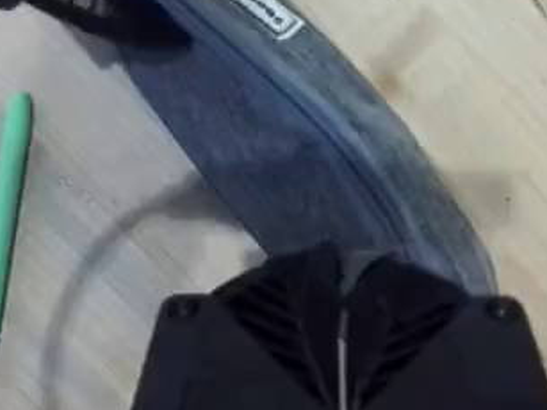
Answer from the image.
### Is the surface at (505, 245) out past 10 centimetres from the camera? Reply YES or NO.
YES

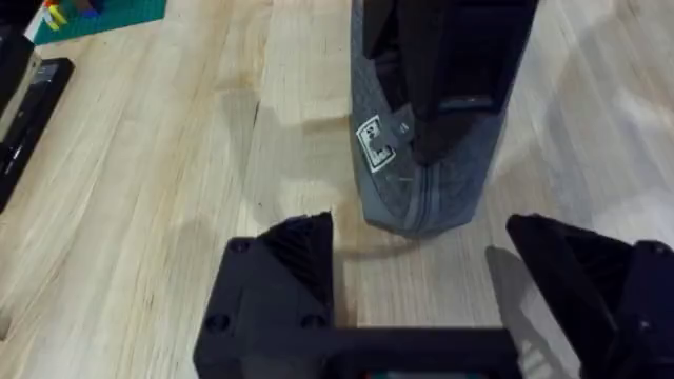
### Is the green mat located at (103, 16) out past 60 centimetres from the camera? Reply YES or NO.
NO

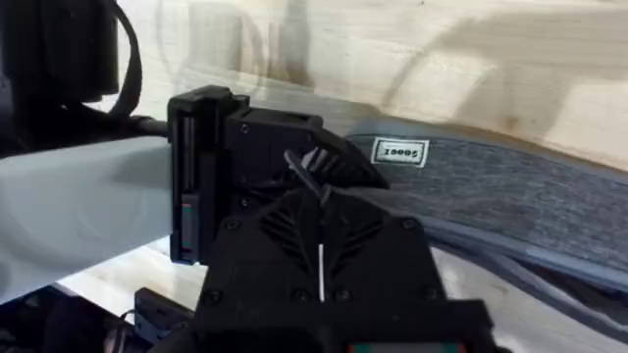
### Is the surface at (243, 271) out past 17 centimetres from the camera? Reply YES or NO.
NO

